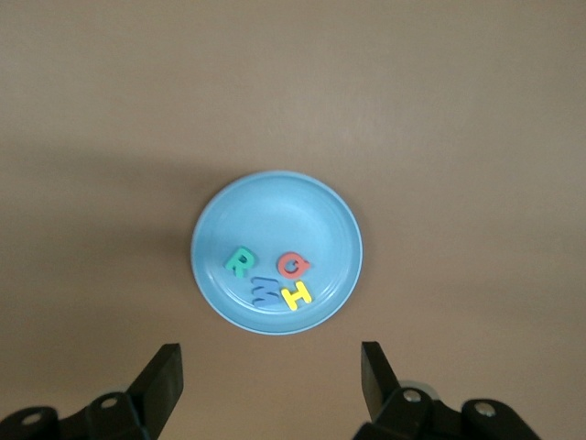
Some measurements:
To fit around the blue plate, the fingers should spread 0.197 metres.
The camera is separated from the blue plate by 0.431 metres.
